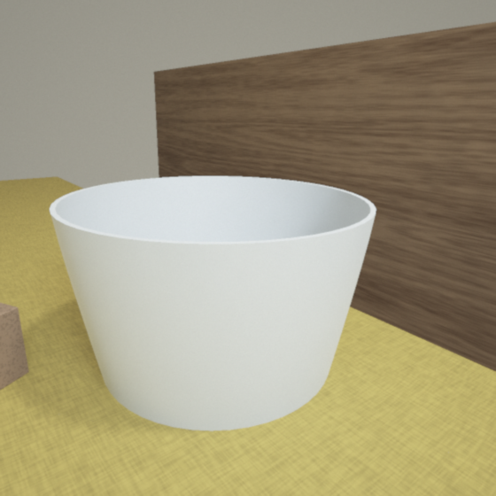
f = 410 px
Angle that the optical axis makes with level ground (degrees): 18
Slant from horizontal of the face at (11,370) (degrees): 90
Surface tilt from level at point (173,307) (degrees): 81
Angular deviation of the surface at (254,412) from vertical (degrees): 10
